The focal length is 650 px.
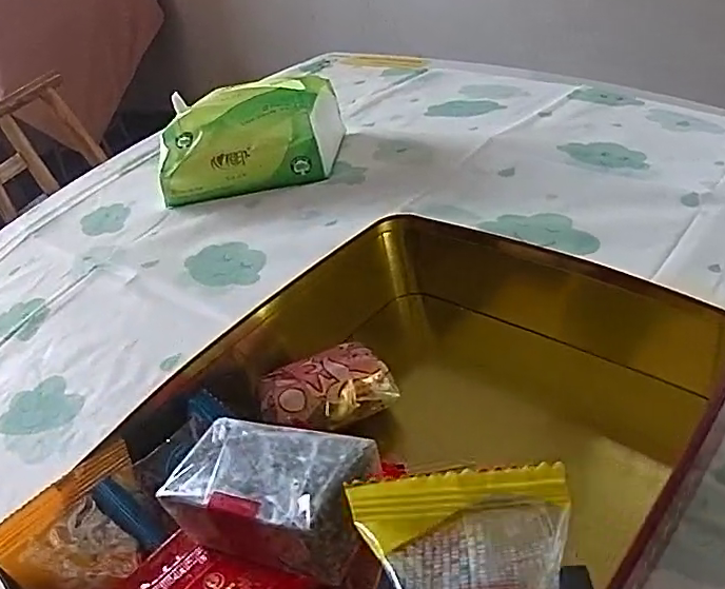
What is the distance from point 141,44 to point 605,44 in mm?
1650

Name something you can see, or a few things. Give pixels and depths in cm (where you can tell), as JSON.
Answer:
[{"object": "open gold-lined red tin", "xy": [579, 324], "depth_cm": 26.7}, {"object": "green tissue pack", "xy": [250, 144], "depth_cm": 46.6}, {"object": "dark clear-wrapped block", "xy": [273, 480]}, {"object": "yellow-edged clear snack packet", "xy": [482, 586]}]

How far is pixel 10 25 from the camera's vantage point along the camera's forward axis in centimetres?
182.3

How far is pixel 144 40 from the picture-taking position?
2.136m

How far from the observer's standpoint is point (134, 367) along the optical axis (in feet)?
1.133

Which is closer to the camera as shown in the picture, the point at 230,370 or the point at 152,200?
the point at 230,370

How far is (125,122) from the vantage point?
2.652m

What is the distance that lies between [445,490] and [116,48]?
2.350 metres

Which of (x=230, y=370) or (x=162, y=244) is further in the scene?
(x=162, y=244)

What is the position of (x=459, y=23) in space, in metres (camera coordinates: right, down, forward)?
(0.196, -0.626, 1.385)

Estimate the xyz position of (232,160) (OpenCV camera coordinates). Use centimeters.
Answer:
(-9.8, -10.1, 47.0)

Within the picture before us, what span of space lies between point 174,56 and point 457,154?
2.125 meters

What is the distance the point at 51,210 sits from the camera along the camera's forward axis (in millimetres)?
586

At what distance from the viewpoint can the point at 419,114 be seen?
21.99 inches

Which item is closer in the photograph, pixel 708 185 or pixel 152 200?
pixel 708 185

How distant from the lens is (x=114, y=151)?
2383mm

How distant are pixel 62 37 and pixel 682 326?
2.278 m

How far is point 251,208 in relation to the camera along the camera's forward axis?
1.537 ft
